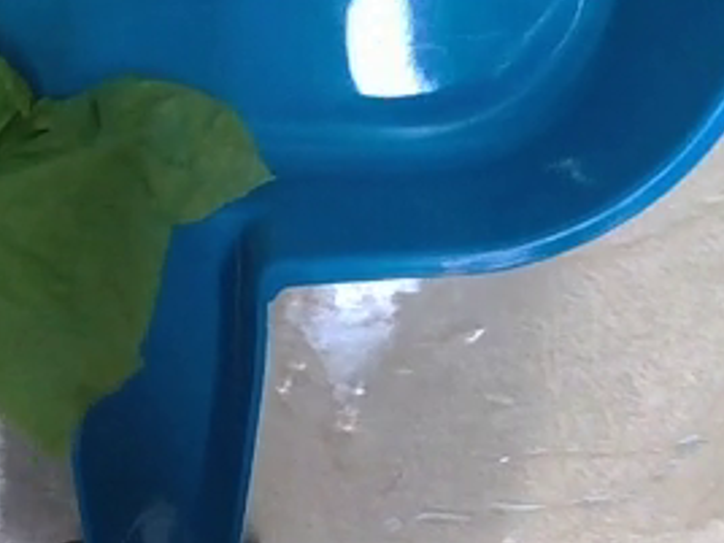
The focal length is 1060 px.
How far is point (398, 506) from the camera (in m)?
0.15
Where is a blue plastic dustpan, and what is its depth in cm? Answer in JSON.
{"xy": [495, 14], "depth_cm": 11.7}
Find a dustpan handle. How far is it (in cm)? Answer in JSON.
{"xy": [166, 447], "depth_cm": 12.4}
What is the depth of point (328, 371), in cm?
13.9
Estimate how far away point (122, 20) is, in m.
0.12
